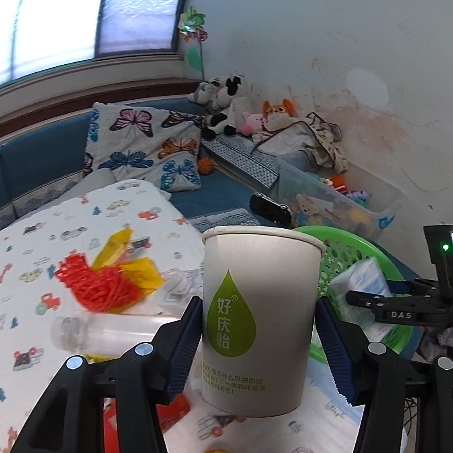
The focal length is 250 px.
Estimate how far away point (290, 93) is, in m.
1.038
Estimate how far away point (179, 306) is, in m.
0.229
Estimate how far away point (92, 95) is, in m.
0.991
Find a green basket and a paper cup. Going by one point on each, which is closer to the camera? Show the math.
Green basket: pixel (344, 247), depth ≈ 46.7 cm
Paper cup: pixel (259, 273), depth ≈ 9.5 cm
Comparison: 9.5 < 46.7
Answer: paper cup
